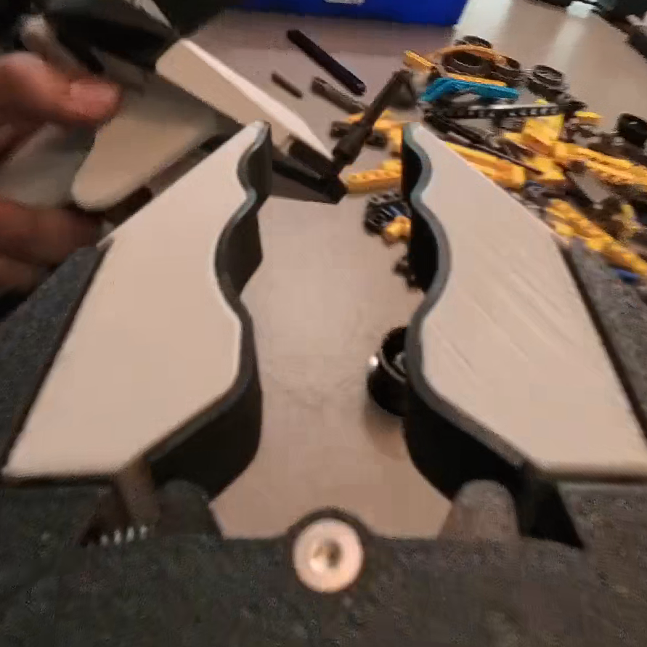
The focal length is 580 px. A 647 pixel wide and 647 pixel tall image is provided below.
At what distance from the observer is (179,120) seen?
0.172 metres

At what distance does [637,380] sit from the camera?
0.075 metres

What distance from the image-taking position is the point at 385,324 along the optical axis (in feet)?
0.901

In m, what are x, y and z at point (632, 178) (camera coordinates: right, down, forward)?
(0.211, -0.101, 0.378)

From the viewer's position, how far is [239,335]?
0.268 feet

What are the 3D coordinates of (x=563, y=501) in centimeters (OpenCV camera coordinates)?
(2.6, 1.7, 6.7)

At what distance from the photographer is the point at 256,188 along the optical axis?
0.388ft

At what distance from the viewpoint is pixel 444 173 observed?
0.109 m

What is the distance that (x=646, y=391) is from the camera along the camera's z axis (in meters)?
0.074

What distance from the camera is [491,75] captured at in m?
0.474

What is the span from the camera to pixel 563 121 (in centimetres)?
43.9
